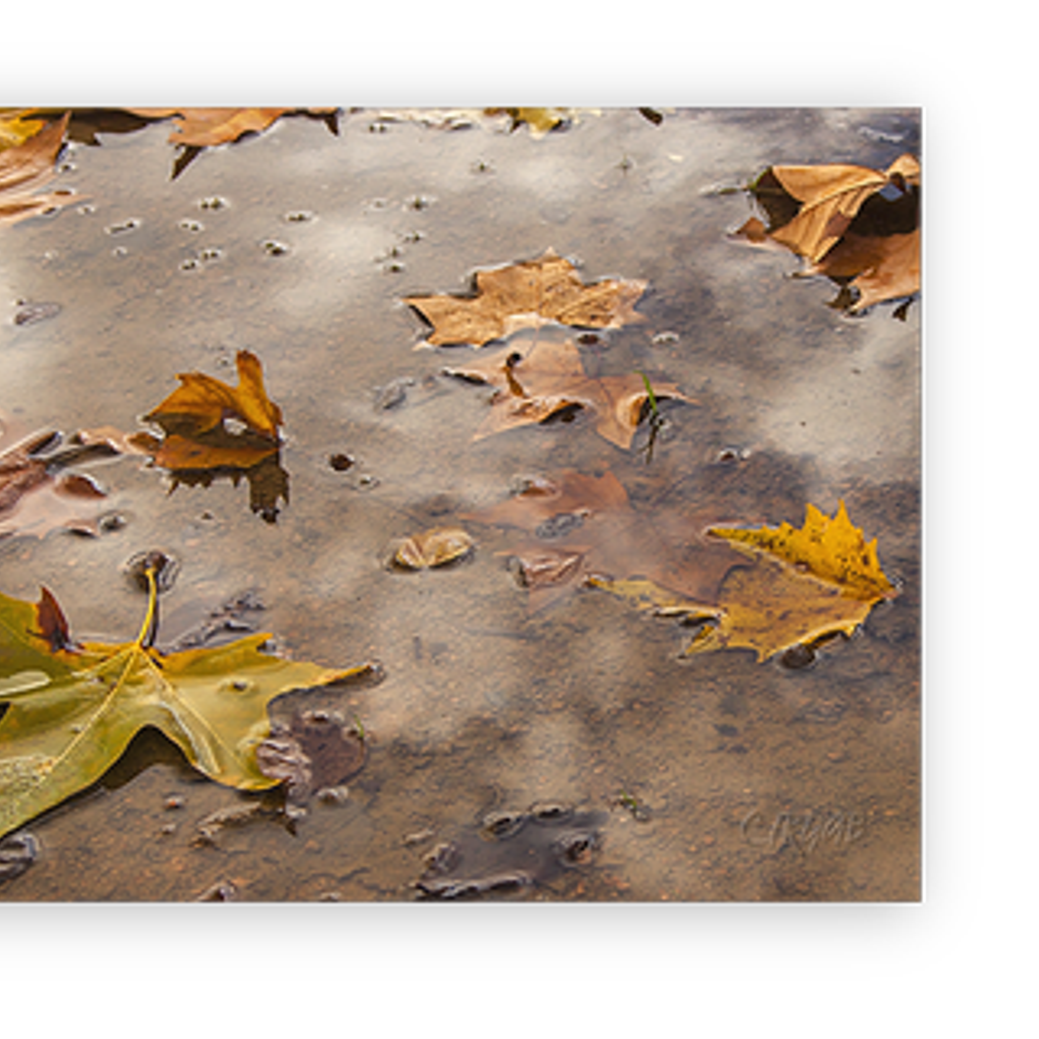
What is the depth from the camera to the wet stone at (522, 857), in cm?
129.7
